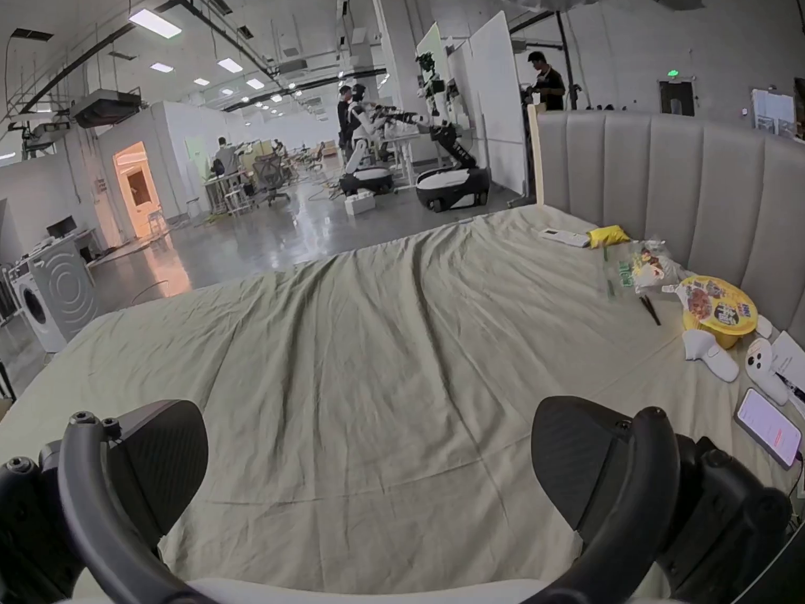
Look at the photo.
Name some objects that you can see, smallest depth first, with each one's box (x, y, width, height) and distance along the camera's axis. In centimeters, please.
1. yellow cloth: [588, 225, 42, 23], 65.0 cm
2. office chair: [253, 154, 37, 52], 481.2 cm
3. ceiling air conditioner: [277, 59, 31, 19], 649.6 cm

